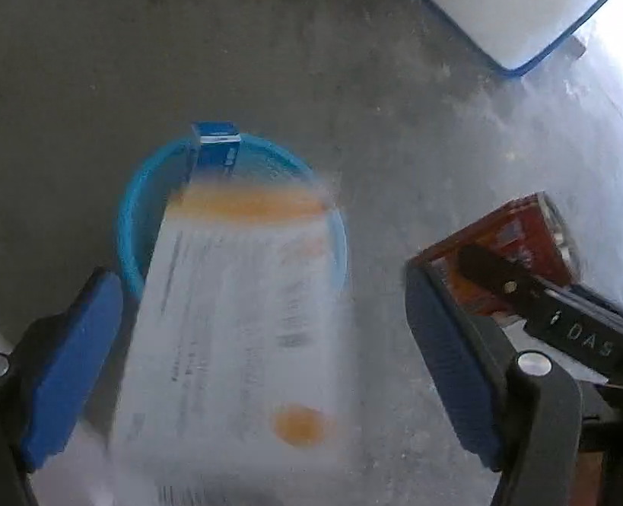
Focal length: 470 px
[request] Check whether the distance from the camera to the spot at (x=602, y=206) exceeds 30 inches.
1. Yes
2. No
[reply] 1. Yes
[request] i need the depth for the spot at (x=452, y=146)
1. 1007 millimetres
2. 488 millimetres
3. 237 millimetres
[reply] 1. 1007 millimetres
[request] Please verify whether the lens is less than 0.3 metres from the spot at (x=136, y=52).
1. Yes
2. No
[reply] 2. No
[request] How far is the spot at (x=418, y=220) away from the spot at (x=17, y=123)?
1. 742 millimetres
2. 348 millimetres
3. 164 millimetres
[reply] 1. 742 millimetres
